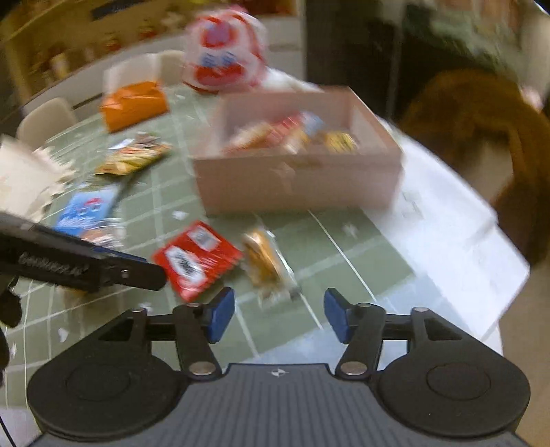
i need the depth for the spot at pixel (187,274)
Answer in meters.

0.205 m.

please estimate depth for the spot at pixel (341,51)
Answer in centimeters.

201.7 cm.

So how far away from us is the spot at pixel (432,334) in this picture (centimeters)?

7.1 cm.

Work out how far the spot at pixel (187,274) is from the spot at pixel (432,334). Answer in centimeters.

18.5 cm.

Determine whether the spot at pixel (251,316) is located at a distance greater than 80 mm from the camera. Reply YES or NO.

YES.

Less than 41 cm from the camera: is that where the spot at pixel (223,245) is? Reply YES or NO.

YES.

